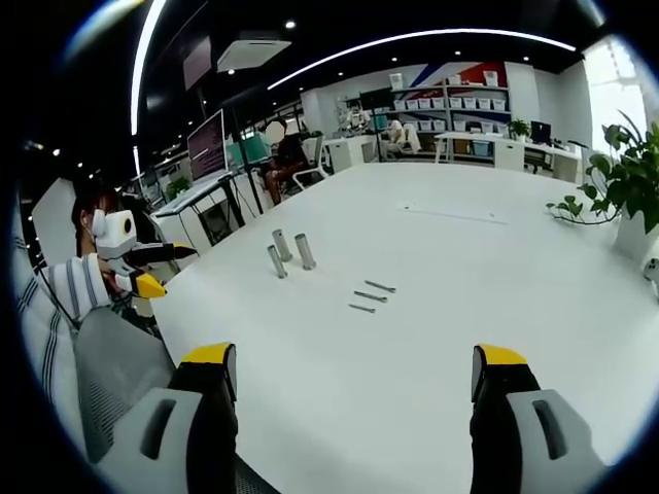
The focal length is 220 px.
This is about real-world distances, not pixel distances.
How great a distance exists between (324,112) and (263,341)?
6.28m

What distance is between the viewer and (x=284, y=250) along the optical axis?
1.384 feet

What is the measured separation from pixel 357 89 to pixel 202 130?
558.0cm

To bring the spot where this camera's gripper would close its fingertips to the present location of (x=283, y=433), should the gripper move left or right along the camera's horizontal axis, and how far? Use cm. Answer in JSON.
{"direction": "left", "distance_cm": 6.3}

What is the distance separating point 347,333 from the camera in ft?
0.85

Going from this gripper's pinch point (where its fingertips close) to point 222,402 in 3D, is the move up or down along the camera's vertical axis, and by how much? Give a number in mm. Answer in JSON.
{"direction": "down", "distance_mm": 19}

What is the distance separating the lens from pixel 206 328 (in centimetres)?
30.0

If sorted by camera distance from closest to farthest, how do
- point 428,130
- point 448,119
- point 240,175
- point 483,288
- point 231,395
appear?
1. point 231,395
2. point 483,288
3. point 240,175
4. point 448,119
5. point 428,130

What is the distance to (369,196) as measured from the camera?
66.6 centimetres

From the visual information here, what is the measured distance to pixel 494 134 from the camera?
9.082 ft

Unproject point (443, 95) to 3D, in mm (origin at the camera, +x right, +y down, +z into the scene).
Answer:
(2279, -3563, 3629)

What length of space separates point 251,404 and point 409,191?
658 mm

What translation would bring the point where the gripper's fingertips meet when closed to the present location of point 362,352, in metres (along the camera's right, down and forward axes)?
(0.019, 0.053, 0.105)

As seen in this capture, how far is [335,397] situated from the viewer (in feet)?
0.61

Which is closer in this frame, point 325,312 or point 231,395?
point 231,395

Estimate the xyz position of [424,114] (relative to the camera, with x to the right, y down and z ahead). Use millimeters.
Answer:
(1938, -3252, 4180)

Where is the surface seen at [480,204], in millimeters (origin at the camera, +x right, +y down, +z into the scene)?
(365, -126, 489)

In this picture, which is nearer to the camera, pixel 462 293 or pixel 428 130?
pixel 462 293

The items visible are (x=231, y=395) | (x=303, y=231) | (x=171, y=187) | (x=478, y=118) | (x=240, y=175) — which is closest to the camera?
(x=231, y=395)

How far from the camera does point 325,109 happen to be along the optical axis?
511.2cm

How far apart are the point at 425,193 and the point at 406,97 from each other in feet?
17.09

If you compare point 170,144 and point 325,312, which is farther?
point 170,144

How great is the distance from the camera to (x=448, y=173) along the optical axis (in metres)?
0.77

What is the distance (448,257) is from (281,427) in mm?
343

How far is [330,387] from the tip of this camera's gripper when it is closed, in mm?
111

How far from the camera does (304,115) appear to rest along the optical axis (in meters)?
5.27

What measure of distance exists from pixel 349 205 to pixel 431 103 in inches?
199.61
